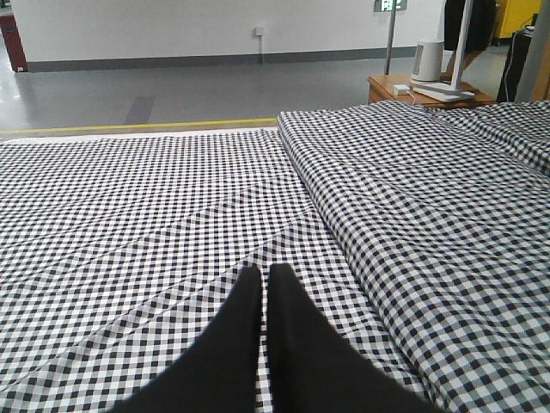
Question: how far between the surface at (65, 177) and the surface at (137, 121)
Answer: approx 2065 mm

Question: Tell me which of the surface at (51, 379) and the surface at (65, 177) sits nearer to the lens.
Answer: That's the surface at (51, 379).

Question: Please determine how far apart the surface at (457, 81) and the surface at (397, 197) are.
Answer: 1152 mm

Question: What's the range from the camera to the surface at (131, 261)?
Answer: 845 mm or so.

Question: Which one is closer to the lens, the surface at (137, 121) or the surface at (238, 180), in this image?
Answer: The surface at (238, 180), I think.

